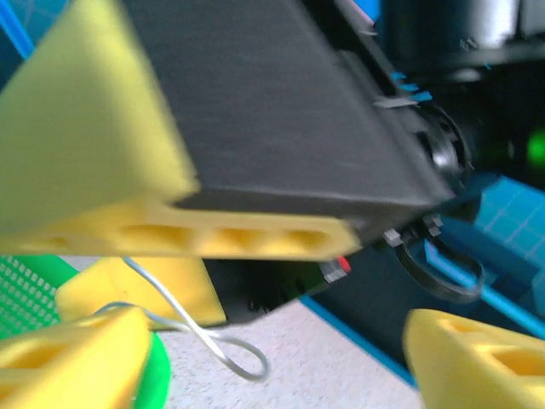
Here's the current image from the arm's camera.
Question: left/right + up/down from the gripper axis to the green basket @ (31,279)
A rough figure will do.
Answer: 221 mm to the left and 121 mm down

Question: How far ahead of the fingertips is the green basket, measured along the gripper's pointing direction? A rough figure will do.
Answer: 160 mm

